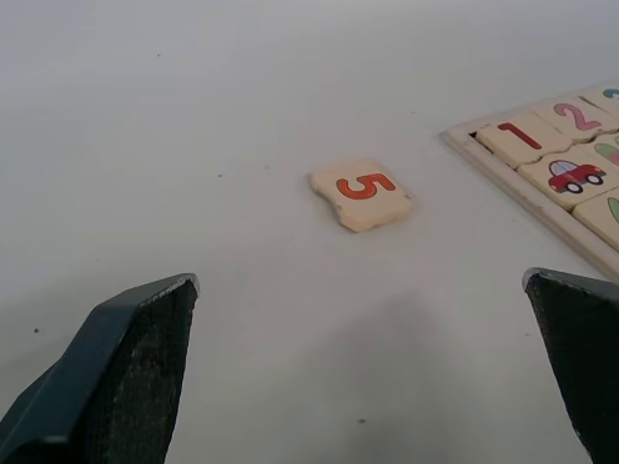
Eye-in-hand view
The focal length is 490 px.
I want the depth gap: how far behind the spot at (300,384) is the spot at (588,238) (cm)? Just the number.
4.4
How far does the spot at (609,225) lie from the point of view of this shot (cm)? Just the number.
17.5
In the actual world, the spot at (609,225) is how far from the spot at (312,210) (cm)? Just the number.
10.8
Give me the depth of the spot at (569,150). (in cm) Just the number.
20.7
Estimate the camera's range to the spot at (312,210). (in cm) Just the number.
17.8
